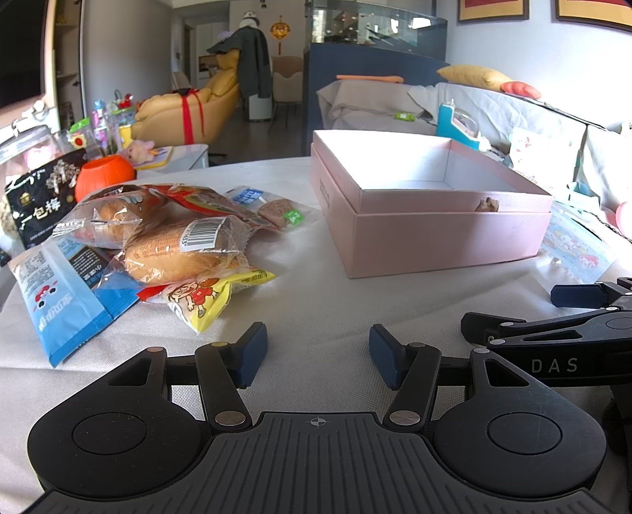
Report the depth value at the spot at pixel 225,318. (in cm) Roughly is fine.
~17 cm
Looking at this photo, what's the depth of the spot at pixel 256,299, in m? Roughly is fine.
~0.19 m
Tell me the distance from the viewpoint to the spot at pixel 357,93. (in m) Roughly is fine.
~1.50 m
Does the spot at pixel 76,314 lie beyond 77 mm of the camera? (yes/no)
yes
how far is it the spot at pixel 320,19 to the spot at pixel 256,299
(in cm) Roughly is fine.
~213 cm
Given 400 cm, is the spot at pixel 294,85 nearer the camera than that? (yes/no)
yes
